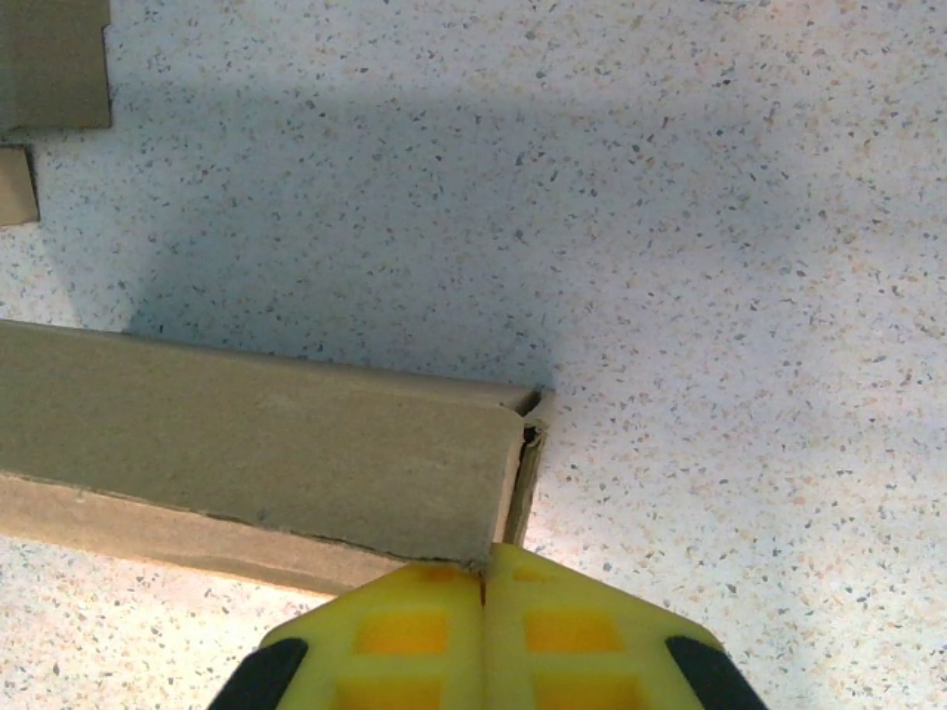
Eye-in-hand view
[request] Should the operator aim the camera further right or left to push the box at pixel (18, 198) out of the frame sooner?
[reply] Right.
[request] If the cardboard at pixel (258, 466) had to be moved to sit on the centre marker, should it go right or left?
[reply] Right.
